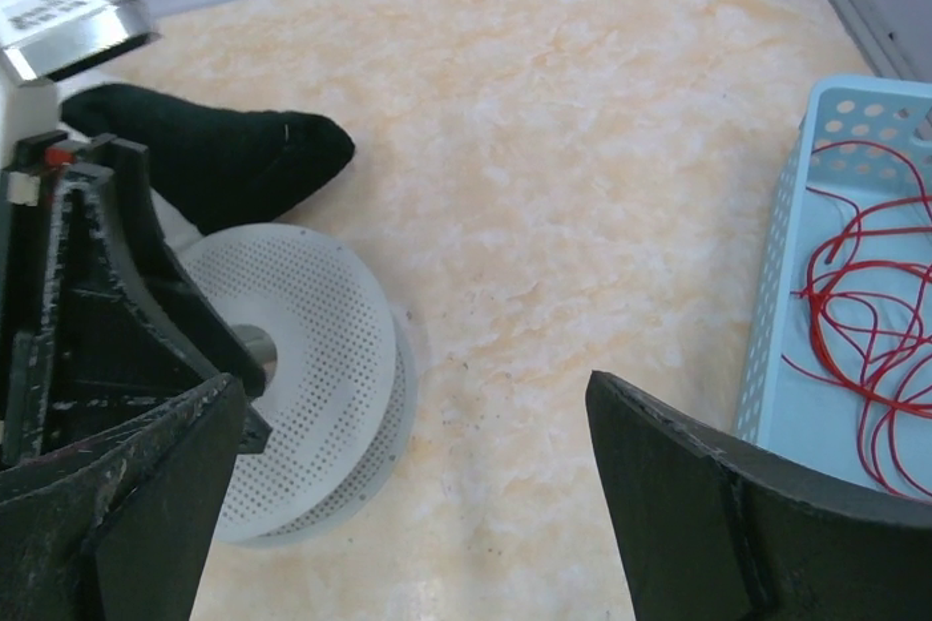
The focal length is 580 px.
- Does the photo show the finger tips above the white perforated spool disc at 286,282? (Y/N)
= N.
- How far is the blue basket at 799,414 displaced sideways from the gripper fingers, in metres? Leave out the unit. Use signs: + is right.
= +0.224
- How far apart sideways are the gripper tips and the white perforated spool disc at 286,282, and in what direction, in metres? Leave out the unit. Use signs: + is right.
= -0.086
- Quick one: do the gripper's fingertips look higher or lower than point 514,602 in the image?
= Higher.
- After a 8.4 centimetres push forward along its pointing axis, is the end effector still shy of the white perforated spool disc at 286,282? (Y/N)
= Y.
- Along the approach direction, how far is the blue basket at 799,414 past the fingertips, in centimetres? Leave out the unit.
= 8.8
